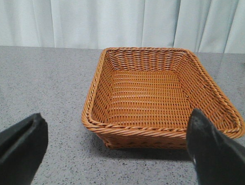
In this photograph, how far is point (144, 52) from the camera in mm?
555

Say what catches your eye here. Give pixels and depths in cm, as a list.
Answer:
- brown wicker basket [95, 88]: 37.2 cm

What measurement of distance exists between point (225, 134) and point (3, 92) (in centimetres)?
45.9

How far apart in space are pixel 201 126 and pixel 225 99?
0.299m

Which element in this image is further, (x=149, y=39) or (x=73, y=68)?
(x=149, y=39)

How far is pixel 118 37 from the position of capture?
72.2 cm

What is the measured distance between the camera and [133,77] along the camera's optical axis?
21.04 inches

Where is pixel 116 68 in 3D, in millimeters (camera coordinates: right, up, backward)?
(-18, 65, -560)

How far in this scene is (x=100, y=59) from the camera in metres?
0.485

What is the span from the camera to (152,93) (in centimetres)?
46.4

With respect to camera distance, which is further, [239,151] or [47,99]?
[47,99]

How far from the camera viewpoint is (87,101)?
1.085ft

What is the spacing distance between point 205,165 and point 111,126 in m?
0.201

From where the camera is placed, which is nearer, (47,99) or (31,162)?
(31,162)

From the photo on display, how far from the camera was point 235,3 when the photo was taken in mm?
666

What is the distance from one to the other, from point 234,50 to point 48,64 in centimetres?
64.6

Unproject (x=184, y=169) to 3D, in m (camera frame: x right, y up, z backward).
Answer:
(0.091, -0.113, -0.306)

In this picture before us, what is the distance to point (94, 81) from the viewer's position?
15.41 inches
